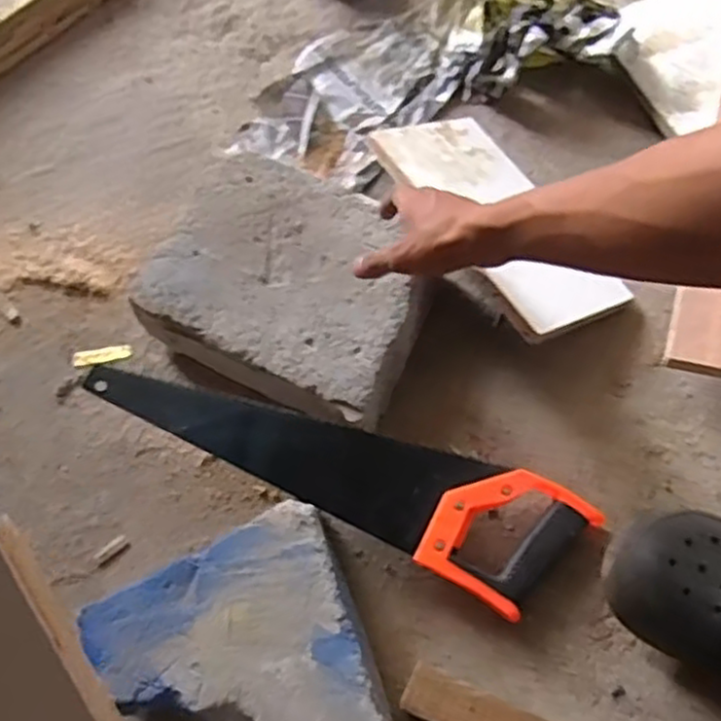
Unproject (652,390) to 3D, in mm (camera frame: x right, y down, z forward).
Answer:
(273, 30, 678)

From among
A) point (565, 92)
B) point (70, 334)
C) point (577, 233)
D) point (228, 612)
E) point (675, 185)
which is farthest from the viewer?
point (565, 92)

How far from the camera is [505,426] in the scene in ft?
2.19

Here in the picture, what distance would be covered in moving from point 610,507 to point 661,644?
126 millimetres

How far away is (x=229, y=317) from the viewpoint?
0.66 metres

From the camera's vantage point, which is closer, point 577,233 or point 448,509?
point 577,233

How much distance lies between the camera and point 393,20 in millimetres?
878

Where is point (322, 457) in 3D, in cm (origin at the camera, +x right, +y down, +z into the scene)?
(-3.1, 8.3, 60.5)

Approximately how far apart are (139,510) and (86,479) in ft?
0.20

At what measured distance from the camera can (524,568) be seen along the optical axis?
23.37 inches

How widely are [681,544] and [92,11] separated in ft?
2.92

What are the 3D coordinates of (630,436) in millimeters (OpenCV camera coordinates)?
(247, 71, 656)

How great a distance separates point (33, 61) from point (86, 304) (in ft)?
1.12

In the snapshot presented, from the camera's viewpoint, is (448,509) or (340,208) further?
(340,208)

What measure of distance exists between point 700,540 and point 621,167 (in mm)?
301

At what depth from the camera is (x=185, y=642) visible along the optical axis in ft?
1.75

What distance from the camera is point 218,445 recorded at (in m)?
0.60

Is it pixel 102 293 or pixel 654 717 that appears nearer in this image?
pixel 654 717

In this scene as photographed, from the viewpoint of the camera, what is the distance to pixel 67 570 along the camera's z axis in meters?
0.64

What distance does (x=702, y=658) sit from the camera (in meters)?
0.53

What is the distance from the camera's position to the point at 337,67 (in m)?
0.88

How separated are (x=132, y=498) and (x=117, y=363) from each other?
143 millimetres

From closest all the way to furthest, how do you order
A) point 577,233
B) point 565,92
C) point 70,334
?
point 577,233 < point 70,334 < point 565,92
